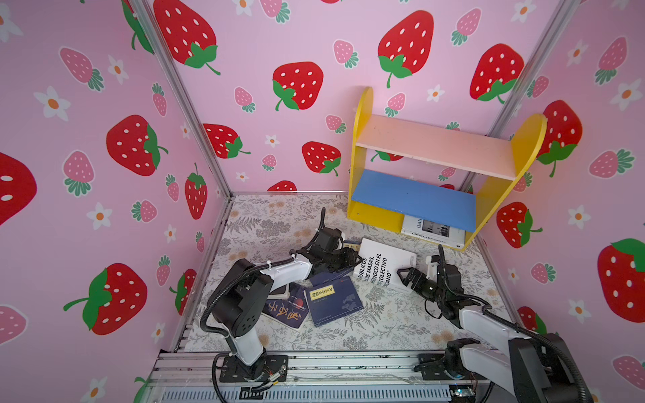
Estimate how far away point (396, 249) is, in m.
0.965
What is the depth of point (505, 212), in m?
0.969
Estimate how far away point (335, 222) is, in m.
1.133
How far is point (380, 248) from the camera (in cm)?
96.9
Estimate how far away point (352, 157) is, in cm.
87.6
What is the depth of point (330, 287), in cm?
90.0
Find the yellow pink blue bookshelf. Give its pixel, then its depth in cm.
(381, 198), 103.8 cm
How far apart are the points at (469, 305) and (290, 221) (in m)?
0.771
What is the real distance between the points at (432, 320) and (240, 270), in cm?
68.5
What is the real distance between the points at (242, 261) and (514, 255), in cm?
95.6
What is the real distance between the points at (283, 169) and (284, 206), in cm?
17.8
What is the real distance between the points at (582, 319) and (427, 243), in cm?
49.9
